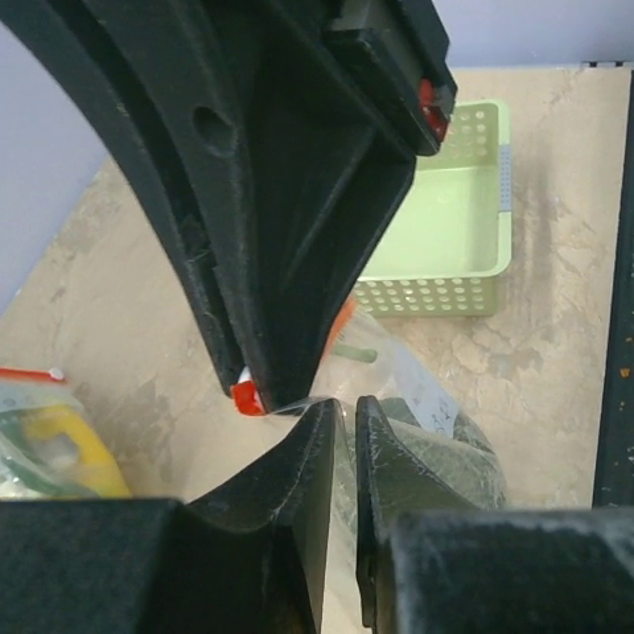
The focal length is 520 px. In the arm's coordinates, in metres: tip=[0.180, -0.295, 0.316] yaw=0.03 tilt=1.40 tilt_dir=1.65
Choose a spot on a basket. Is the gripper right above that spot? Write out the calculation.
Basket: at (439, 260)
Going straight down, the gripper lands at: (457, 554)
Error right in the image ≈ 0.007 m (measured parallel to the ground, though from here the point appears left of the landing spot)
Error up in the image ≈ 0.276 m
Image right, in the arm's axes = (cos(yaw), sin(yaw)) = (cos(0.03), sin(0.03)) = (1.000, 0.030)
Image up, in the arm's axes = (-sin(yaw), cos(yaw)) = (-0.030, 1.000)
Move = error right × image right + error up × image up = 0.007 × (1.000, 0.030) + 0.276 × (-0.030, 1.000) = (-0.001, 0.276) m
Goal = tip + move = (0.180, -0.295) + (-0.001, 0.276) = (0.179, -0.019) m
Length of the move = √((-0.001)² + 0.276²) = 0.276 m
Lined up (within 0.02 m)? 0.276 ≥ 0.02, so no
